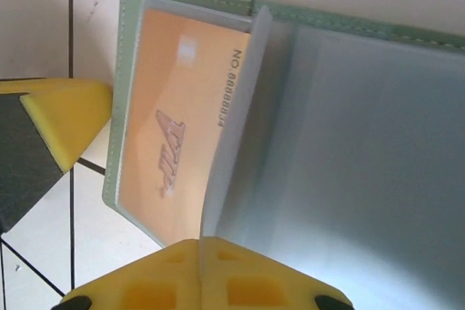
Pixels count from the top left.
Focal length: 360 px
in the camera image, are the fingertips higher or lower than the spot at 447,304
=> higher
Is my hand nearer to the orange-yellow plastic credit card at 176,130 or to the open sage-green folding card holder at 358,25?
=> the orange-yellow plastic credit card
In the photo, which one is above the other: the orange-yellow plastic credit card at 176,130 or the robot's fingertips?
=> the orange-yellow plastic credit card at 176,130
